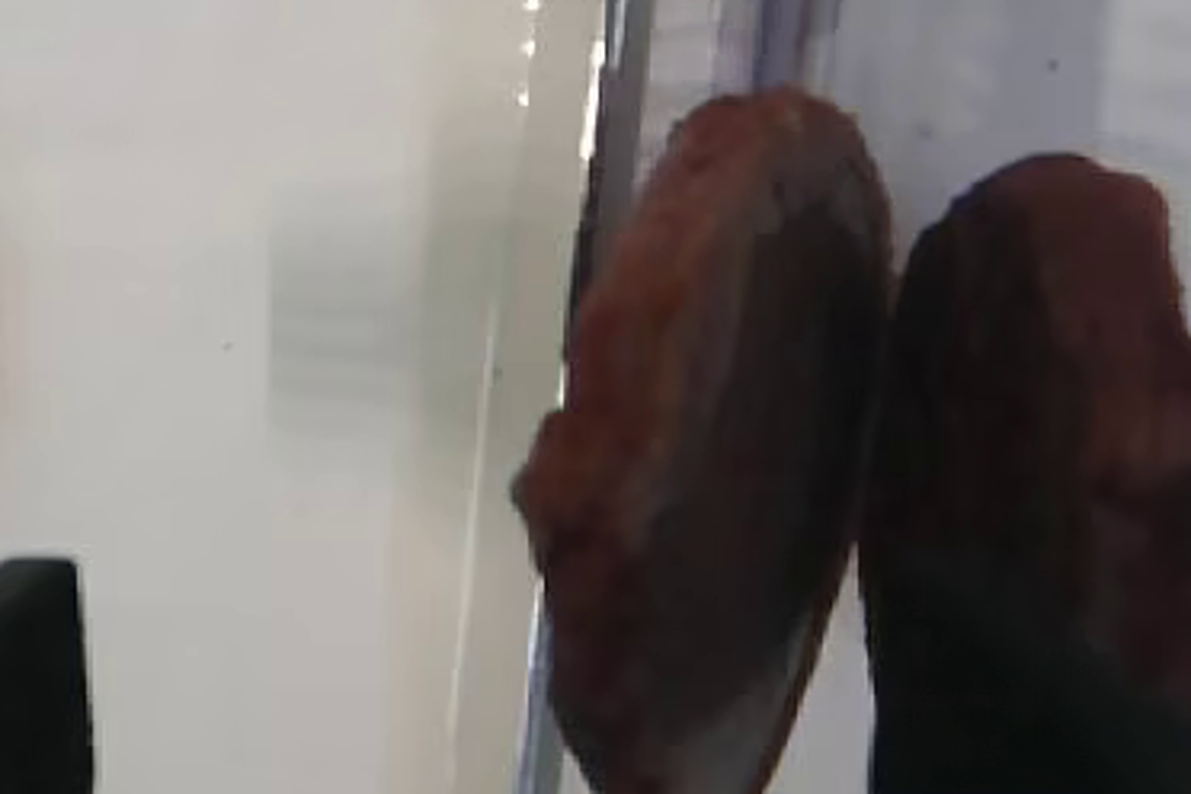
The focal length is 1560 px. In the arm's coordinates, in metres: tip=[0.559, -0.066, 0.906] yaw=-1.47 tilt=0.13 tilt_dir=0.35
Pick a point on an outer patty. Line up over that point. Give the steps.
Outer patty: at (1070, 424)
Where the gripper would land: (502, 315)
Error right in the image ≈ 0.057 m
Error up in the image ≈ 0.008 m, after correcting for the viewing angle (in raw pixels, the point is below the landing spot)
Image right, in the arm's axes = (cos(yaw), sin(yaw)) = (cos(-1.47), sin(-1.47)) = (0.101, -0.995)
Image up, in the arm's axes = (-sin(yaw), cos(yaw)) = (0.995, 0.101)
Move = error right × image right + error up × image up = 0.057 × (0.101, -0.995) + 0.008 × (0.995, 0.101) = (0.014, -0.056) m
New position = tip + move = (0.559, -0.066) + (0.014, -0.056) = (0.573, -0.122) m
Distance to move = √(0.014² + (-0.056)²) = 0.058 m
Lined up already (within 0.02 m)? 0.058 ≥ 0.02, so no
